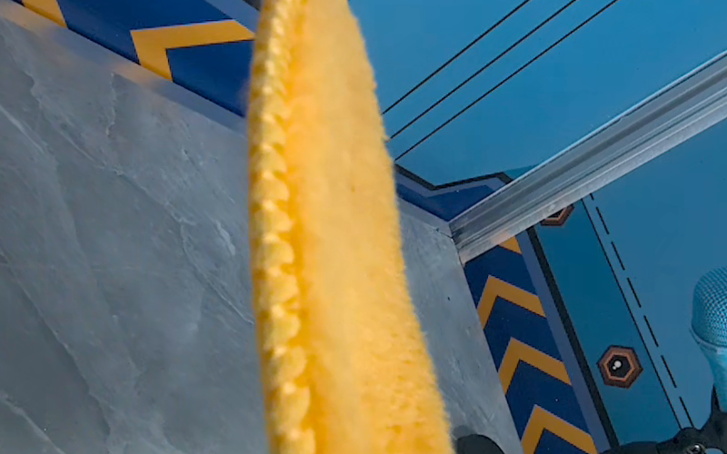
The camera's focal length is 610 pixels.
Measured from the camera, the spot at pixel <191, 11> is 43.7 cm away.
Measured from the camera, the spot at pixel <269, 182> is 7.9 cm away.
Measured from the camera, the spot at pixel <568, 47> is 58.4 cm away.
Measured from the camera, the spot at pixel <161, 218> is 37.6 cm away.
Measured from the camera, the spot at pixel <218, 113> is 50.1 cm away.
